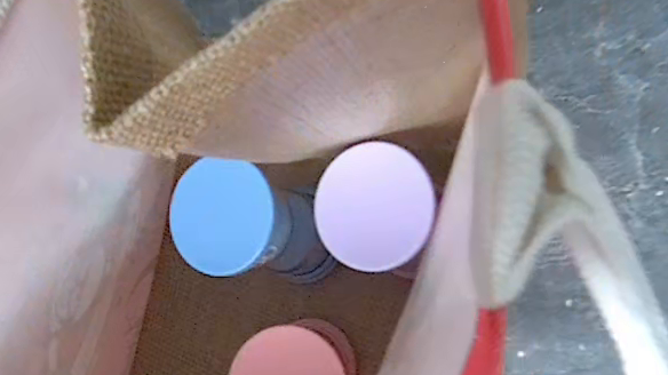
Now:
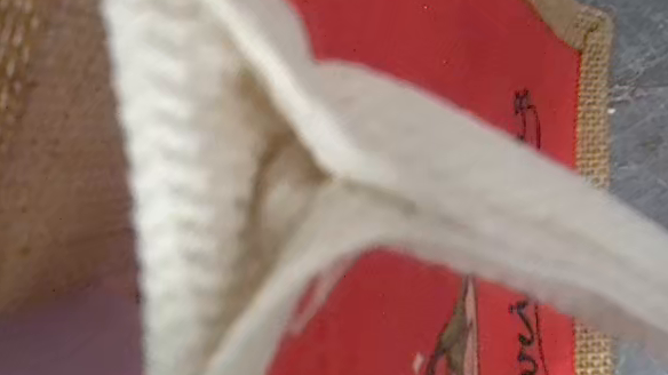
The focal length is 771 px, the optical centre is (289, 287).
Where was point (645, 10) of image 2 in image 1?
out of view
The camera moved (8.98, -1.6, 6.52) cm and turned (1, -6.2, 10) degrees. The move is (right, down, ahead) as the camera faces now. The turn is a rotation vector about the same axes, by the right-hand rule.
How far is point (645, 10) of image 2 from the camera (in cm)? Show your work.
Same point in image 1: out of view, so can't triangulate
Depth by eye ≈ 25.8 cm
